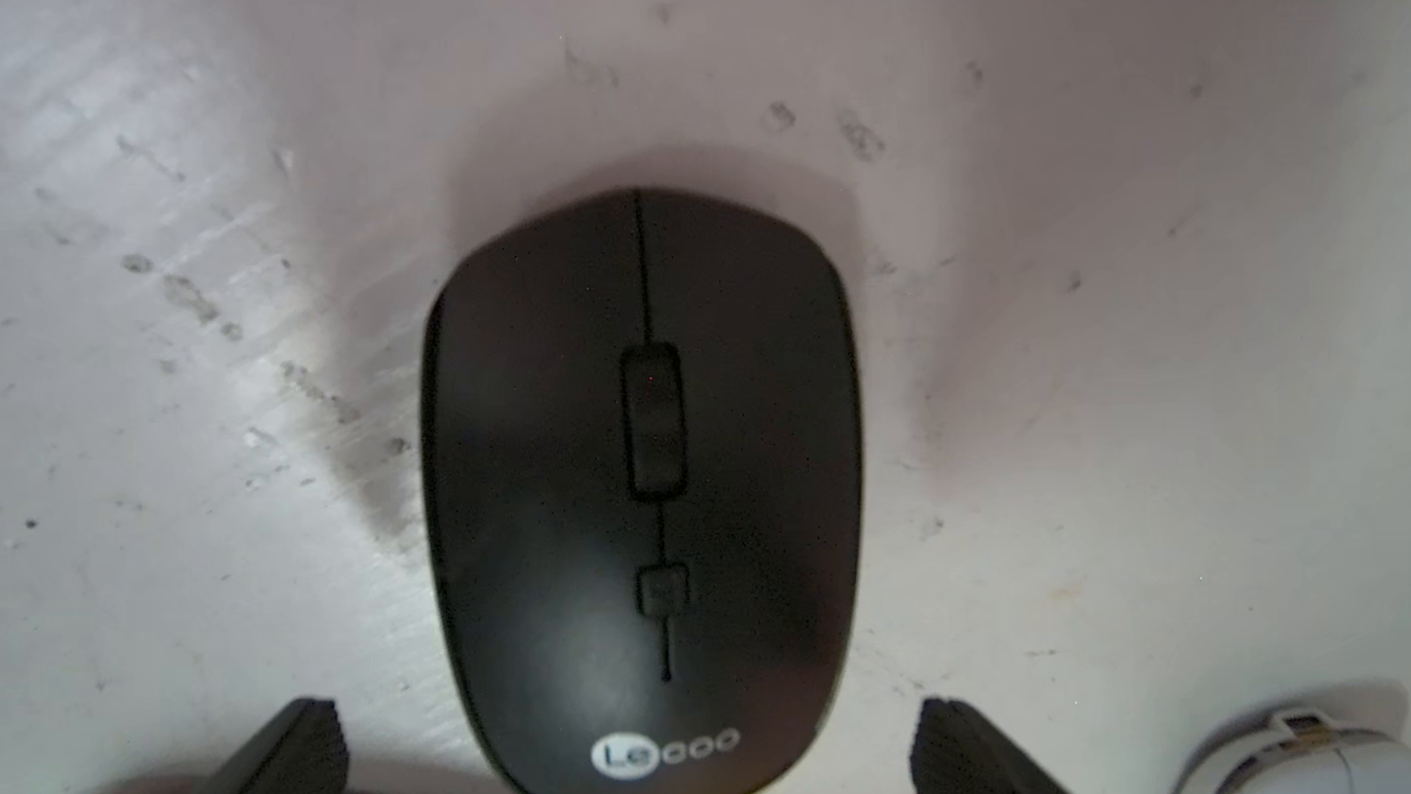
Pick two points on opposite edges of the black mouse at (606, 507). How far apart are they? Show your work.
True span ≈ 5.6 cm
Edges: (428, 515), (860, 496)
Span in pixels = √((860 − 428)² + (515 − 496)²) = 432 px
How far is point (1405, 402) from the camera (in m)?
0.126
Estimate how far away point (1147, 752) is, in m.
0.170
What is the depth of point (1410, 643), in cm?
16.3
